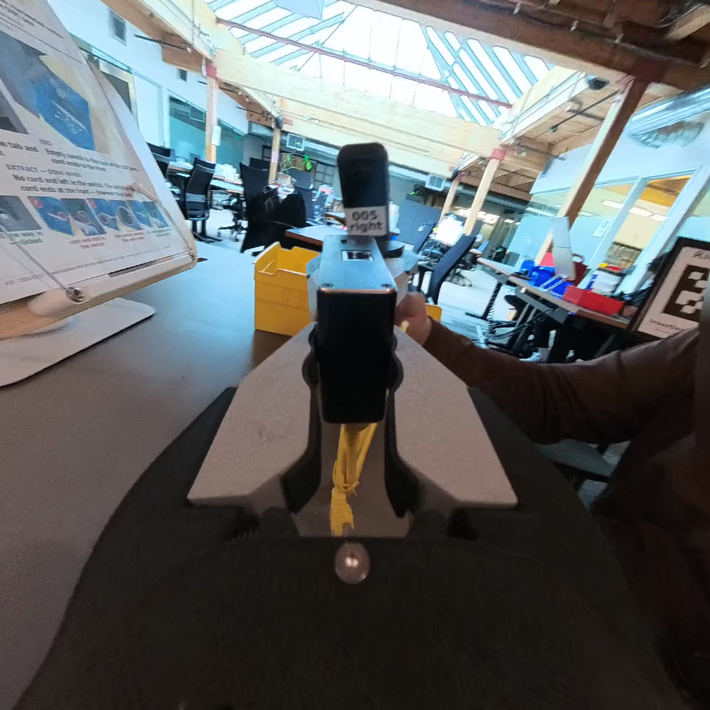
The distance of the stand at pixel (x=96, y=331) from pixel (x=575, y=53) is about 497.9 centimetres.
The distance of the yellow bin at pixel (x=282, y=296) from the black ethernet switch at pixel (x=355, y=357) is about 34.0 centimetres.
The distance of pixel (x=628, y=118) from pixel (x=602, y=20) is about 97.0 centimetres.
